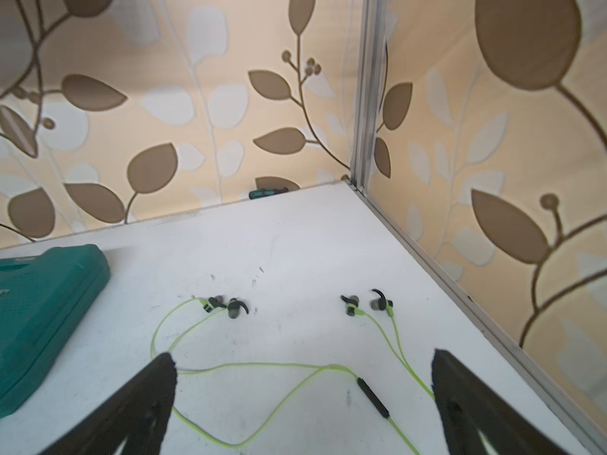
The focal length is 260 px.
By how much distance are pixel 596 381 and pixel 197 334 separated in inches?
15.84

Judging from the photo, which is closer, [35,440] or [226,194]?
[35,440]

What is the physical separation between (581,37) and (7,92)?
674mm

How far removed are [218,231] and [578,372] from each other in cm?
49.1

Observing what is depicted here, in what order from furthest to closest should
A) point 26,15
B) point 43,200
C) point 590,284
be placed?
point 43,200, point 26,15, point 590,284

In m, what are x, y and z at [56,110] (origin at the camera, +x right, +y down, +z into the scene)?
(-0.392, -0.174, 0.389)

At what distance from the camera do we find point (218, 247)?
43.6 cm

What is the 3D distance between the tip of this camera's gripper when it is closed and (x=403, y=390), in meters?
0.216

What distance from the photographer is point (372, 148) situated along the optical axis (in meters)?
0.535

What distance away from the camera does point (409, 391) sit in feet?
0.845

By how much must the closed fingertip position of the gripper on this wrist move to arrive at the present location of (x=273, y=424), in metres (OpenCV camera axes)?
(-0.027, 0.121, 0.142)

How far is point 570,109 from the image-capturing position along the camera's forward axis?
219 mm

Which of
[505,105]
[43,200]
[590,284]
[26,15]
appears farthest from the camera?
[43,200]

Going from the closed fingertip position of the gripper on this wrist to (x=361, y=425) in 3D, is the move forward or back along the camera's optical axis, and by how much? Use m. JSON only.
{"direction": "forward", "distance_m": 0.140}

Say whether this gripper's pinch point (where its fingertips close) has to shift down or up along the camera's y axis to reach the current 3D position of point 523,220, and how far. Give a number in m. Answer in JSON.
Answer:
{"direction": "up", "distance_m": 0.056}

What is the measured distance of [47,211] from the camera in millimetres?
451

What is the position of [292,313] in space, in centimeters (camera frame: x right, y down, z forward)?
(-1.4, 10.3, 32.9)

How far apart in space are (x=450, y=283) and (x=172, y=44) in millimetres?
552

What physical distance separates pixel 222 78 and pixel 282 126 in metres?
0.142

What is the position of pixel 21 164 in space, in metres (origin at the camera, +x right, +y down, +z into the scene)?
(-0.466, -0.097, 0.405)

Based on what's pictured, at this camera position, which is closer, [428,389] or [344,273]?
[428,389]

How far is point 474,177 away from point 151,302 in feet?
1.477

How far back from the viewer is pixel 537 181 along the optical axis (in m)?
0.256

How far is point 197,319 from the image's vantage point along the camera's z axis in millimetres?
326

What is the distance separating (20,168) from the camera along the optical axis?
40.7 cm

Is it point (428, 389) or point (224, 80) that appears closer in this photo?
point (428, 389)

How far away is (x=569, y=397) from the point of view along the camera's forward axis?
258 mm
